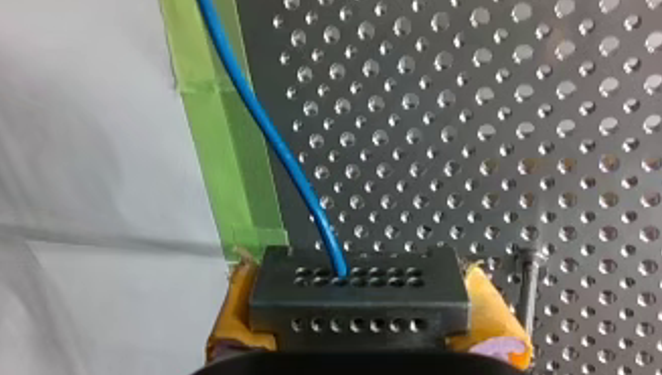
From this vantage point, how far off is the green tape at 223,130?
Approximately 38 centimetres.
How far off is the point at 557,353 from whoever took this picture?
Approximately 36 centimetres.
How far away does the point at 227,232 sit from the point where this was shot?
Approximately 41 centimetres.
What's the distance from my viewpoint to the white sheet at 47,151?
Approximately 45 centimetres.
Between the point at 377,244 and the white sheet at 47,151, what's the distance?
Approximately 25 centimetres.
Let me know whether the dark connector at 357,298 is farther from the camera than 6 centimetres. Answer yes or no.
Yes.
